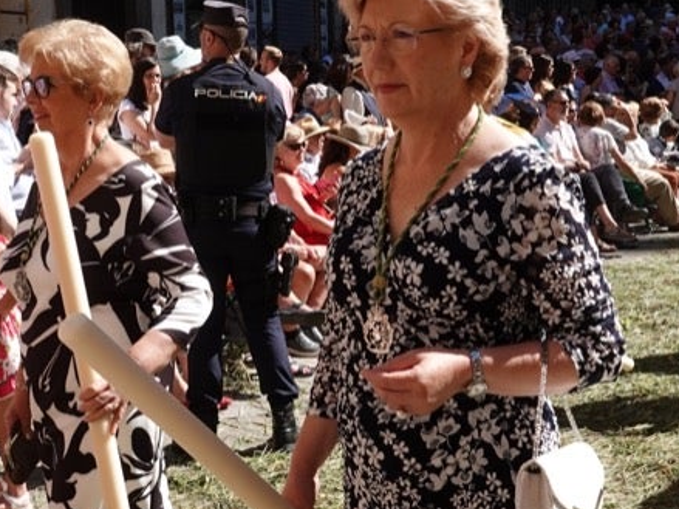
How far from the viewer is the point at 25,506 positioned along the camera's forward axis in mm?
4945

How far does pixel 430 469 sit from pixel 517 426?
181 mm

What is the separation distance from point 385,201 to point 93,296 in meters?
1.18

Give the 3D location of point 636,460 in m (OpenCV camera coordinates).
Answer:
(1.40, 0.97, 5.20)

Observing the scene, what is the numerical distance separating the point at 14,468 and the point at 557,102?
8.34 m

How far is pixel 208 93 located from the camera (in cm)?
537

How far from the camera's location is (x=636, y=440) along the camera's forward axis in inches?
216

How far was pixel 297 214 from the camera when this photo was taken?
24.5 ft

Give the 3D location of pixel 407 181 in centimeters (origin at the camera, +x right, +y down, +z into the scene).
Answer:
(13, -14, 216)

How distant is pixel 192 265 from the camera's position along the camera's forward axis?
3085 millimetres

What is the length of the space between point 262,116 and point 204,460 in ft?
11.1

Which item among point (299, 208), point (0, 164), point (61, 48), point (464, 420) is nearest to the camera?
point (464, 420)

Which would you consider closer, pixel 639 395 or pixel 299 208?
pixel 639 395

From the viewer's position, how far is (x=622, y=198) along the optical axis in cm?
1144

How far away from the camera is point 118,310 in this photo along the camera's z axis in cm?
307

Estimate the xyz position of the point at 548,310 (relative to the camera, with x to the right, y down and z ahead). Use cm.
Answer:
(38, 10, 202)

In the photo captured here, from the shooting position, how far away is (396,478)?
2.09 m

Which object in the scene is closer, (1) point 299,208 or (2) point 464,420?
(2) point 464,420

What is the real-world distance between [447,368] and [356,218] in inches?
17.0

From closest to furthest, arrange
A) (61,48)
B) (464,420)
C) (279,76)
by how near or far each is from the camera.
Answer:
1. (464,420)
2. (61,48)
3. (279,76)

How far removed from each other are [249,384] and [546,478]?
4.99m

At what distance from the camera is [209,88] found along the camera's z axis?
539 cm
